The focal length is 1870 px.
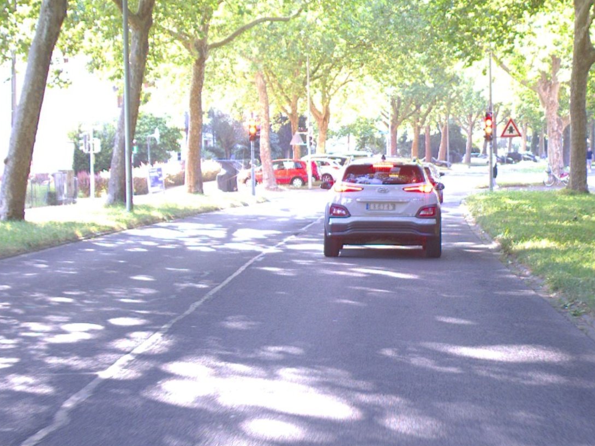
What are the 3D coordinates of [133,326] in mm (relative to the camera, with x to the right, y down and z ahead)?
(-1429, 902, 16437)

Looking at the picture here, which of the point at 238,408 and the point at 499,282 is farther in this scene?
the point at 499,282

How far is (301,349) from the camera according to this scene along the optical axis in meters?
14.5

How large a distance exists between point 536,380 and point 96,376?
298 centimetres

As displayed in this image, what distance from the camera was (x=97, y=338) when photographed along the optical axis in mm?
15420

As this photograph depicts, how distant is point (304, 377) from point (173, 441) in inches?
111

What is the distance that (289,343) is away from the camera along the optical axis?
14910 millimetres

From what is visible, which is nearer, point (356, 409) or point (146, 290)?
point (356, 409)

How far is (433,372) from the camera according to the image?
42.5 ft

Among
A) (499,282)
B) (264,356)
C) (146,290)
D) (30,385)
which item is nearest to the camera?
(30,385)

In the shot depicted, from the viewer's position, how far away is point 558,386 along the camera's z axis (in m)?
12.3

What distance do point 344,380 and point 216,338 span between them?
10.3 ft

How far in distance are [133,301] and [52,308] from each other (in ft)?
3.20

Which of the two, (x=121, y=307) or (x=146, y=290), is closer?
(x=121, y=307)

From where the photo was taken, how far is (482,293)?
66.8 feet

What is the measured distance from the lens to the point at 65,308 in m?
18.5

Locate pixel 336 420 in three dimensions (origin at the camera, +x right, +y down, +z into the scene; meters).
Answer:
(0.23, 1.12, 10.72)

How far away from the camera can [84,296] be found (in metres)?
19.8

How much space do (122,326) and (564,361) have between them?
4663 mm

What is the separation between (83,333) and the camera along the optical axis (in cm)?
1589

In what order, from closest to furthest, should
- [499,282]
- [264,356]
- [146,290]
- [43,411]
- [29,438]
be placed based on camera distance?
1. [29,438]
2. [43,411]
3. [264,356]
4. [146,290]
5. [499,282]

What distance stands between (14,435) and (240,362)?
11.6 ft

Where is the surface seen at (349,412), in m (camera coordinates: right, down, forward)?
(0.30, 1.10, 10.95)
